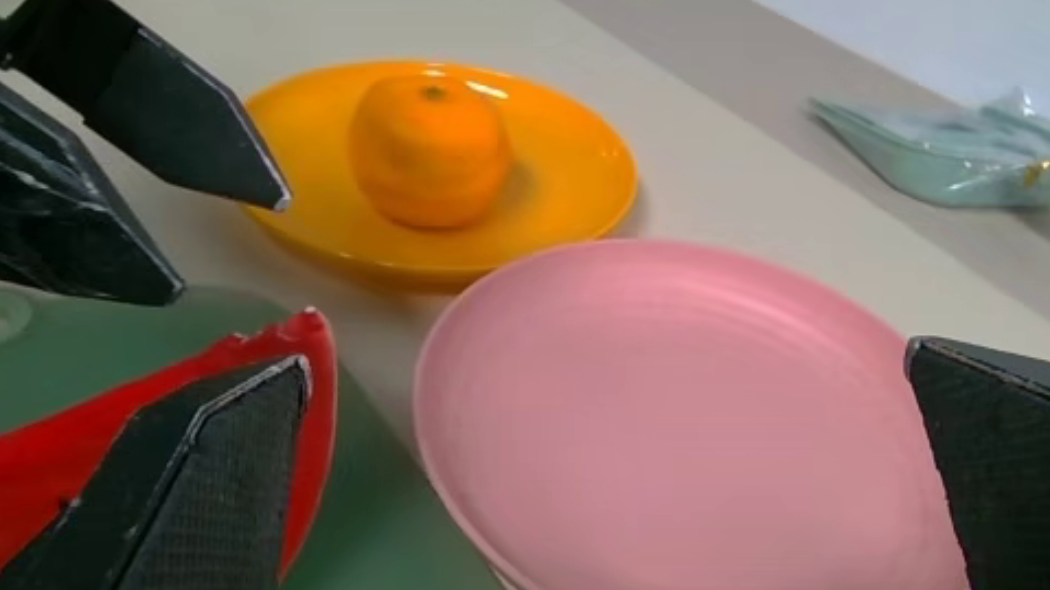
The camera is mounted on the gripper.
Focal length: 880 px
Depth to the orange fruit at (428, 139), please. Maybe 14.6in.
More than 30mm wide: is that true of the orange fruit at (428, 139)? Yes
